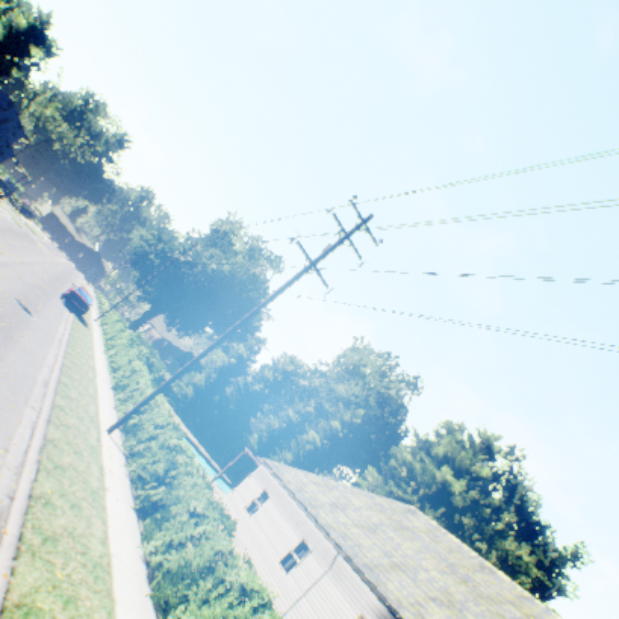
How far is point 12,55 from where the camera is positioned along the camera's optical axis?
4804 cm

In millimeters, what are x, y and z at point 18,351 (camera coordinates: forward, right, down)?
(13156, -8278, 1232)

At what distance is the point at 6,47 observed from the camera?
46712mm

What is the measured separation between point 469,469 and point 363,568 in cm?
3875

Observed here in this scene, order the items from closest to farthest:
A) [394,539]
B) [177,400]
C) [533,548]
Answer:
[394,539], [177,400], [533,548]

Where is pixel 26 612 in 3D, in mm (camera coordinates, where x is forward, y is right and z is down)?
(5051, -3168, 3390)

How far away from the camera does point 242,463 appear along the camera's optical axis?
5238cm

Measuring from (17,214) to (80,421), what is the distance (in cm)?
5891

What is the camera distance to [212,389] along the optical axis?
50.0m

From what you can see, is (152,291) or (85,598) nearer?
(85,598)

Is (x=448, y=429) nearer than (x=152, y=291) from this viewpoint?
Yes

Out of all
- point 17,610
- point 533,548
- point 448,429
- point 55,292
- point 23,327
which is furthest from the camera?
point 533,548

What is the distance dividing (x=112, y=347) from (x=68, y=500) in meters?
24.2

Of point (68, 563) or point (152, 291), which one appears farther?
point (152, 291)

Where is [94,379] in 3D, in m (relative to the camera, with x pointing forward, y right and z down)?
(20.06, -9.27, 3.03)

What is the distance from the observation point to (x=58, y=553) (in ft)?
21.7

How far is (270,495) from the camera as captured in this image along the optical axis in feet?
81.3

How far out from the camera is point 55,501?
778 cm

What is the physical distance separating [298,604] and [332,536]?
2.88 metres

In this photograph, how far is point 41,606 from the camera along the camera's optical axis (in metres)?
5.37

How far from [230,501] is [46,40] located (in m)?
49.1

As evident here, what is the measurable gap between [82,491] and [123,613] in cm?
298

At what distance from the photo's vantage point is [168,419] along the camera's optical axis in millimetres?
16894
